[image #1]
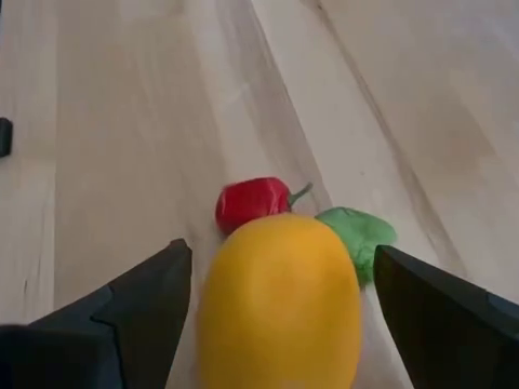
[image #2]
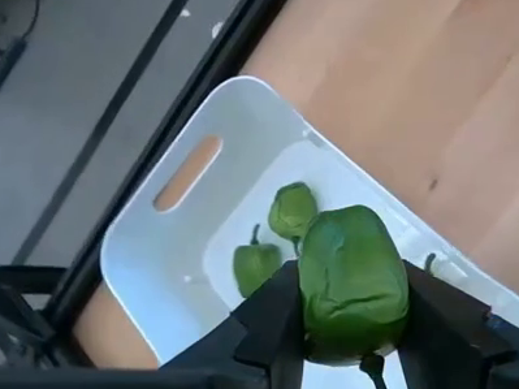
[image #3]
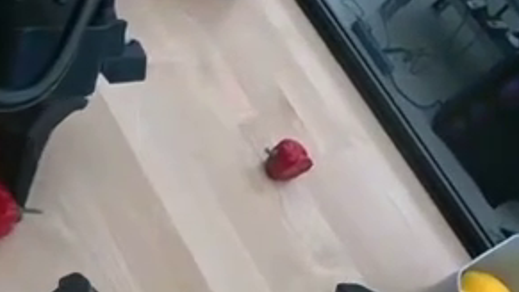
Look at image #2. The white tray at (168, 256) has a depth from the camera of 0.273 m.
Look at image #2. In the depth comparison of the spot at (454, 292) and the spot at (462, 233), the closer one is the spot at (454, 292).
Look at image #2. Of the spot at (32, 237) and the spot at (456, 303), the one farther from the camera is the spot at (32, 237).
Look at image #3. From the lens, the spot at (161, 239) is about 0.361 m away.
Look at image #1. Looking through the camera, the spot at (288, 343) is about 0.097 m away.
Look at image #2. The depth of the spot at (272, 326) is 0.069 m.
